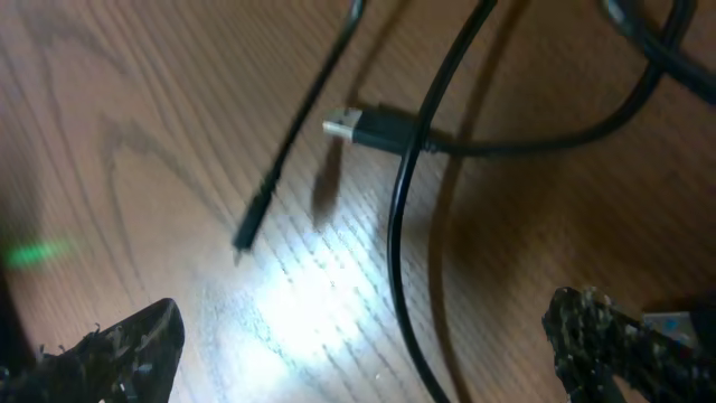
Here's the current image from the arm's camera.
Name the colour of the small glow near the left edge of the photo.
The glow is green.

Quick one: depth of the surface at (502, 28)? Tell me briefly.
12.7 centimetres from the camera.

What distance is the small narrow plug seen at (248, 233) from the camera at? Tell me briefly.
Approximately 17.1 centimetres.

how far apart the small narrow plug seen at (248, 233) and the surface at (383, 163)
Tell me briefly.
It's about 7.3 centimetres.

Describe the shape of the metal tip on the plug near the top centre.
The metal tip is rectangular.

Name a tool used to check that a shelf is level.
A spirit level is used to check that a shelf is level.

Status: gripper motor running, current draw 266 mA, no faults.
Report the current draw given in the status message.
The current draw is 266 mA.

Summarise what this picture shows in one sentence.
Black cables, one ending in a USB plug, lie over a brown wood-grain surface, with dark gripper fingers at the lower edges of the view.

For this image, determine the depth of the surface at (145, 56). Tell me briefly.
Close to 18.9 centimetres.

